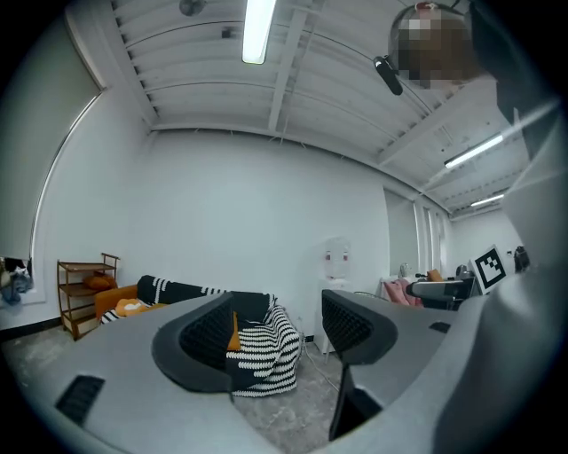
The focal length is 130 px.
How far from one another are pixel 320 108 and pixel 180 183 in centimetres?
197.5

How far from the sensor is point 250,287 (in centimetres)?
133.6

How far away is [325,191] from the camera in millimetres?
1751

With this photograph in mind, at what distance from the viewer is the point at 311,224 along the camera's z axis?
1610mm

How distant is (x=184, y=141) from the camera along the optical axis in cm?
147.3

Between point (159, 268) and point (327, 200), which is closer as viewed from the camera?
point (159, 268)

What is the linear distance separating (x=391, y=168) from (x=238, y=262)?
10.157ft

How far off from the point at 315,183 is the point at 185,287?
1997 mm

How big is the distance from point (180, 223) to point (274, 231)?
3.525 ft

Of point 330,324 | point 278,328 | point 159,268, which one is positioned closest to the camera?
point 330,324

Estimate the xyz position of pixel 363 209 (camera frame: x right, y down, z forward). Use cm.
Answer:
(128.0, -29.1, 184.2)

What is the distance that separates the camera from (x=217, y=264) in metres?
1.313

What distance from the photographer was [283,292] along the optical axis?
1.394 meters

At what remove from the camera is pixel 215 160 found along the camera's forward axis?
4.967 feet

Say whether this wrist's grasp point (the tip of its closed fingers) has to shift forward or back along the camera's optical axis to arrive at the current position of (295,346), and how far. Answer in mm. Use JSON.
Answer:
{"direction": "forward", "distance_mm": 564}

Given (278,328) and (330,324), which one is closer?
(330,324)

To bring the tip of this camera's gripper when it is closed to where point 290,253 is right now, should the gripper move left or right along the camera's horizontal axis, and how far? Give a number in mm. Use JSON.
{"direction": "right", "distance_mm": 116}

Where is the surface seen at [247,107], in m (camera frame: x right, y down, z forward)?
(-0.417, -1.559, 1.348)

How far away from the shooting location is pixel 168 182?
1.341 metres

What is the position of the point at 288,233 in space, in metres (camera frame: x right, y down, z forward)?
(0.106, 0.058, 1.533)

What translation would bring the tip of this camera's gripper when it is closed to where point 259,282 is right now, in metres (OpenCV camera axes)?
(-0.222, 0.523, 1.256)

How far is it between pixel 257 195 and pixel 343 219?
1.183m

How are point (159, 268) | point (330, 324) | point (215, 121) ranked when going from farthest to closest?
point (215, 121) → point (159, 268) → point (330, 324)

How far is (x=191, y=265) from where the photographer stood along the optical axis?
1.250m

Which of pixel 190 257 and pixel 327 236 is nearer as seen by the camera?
pixel 190 257

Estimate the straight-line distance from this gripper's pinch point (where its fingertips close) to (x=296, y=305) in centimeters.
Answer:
153.3

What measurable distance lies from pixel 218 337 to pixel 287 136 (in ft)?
6.737
